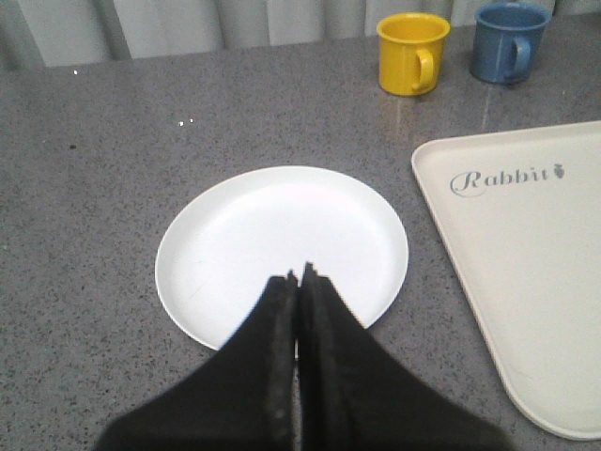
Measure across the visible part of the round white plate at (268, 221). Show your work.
Actual size ≈ 18.5 cm
Opposite edges: (155, 270), (405, 234)
Size in pixels = sqrt((405 - 155)^2 + (270 - 234)^2) = 253 px
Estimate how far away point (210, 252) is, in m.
0.369
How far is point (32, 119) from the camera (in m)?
0.549
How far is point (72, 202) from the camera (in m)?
0.429
